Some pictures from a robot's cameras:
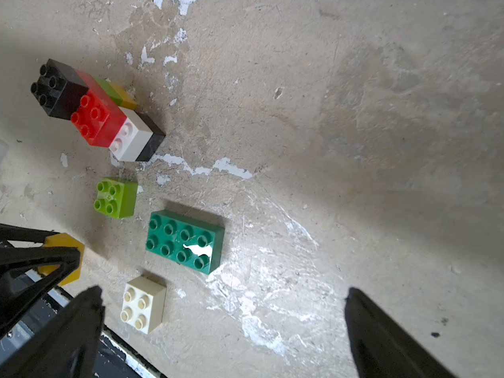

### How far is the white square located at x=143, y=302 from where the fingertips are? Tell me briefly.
Around 0.163 m to the white square located at x=143, y=302.

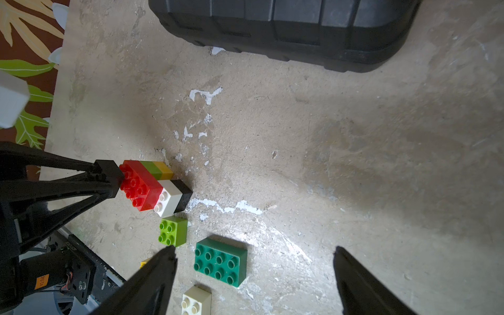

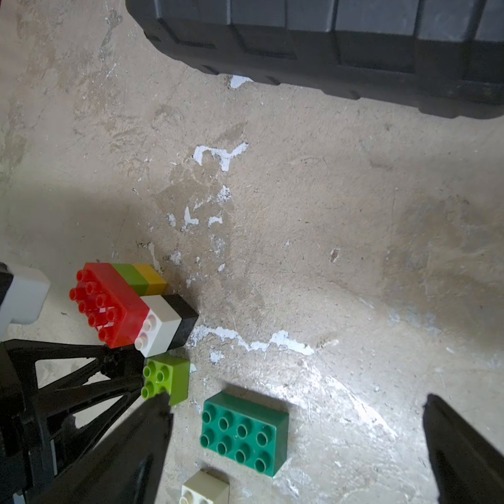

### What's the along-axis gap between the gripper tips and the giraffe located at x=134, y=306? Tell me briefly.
Close to 0.109 m.

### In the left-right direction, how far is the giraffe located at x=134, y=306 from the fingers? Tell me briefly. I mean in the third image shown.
For the giraffe located at x=134, y=306: 0.119 m to the left.

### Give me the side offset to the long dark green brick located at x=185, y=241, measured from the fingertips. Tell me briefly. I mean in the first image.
Estimate: 0.027 m to the left.

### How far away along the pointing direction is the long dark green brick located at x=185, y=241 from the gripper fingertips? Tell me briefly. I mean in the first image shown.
0.099 m more.

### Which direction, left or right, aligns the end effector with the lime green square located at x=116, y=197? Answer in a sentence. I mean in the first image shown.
I'm going with left.

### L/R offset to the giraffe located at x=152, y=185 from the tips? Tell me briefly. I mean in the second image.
Looks like 0.123 m to the left.

